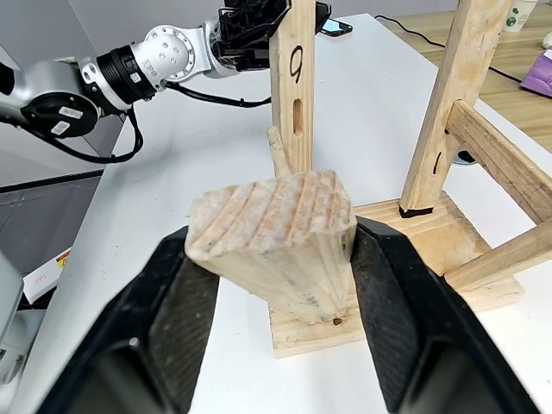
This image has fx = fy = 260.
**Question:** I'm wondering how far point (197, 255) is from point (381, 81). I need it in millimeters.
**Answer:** around 651 millimeters

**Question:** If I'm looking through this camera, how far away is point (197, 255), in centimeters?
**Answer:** around 6.9 centimeters

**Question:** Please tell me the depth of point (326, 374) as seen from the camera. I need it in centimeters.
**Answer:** around 23.4 centimeters

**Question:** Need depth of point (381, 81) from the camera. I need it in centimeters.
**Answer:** around 58.5 centimeters

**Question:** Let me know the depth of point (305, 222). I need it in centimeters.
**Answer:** around 7.3 centimeters

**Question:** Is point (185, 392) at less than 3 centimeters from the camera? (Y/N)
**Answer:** N

